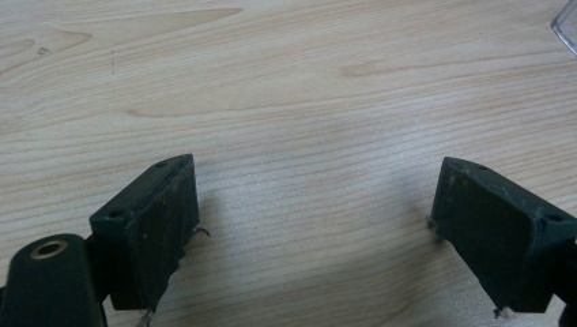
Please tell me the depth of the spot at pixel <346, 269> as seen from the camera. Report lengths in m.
0.100 m.

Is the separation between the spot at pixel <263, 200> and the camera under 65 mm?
No.

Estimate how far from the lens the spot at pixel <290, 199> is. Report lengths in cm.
11.0 cm.

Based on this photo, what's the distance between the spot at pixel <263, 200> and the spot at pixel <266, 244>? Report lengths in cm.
1.6 cm.

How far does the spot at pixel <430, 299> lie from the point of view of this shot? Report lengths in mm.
96 mm.

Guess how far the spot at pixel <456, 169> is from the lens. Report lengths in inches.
3.2 in.

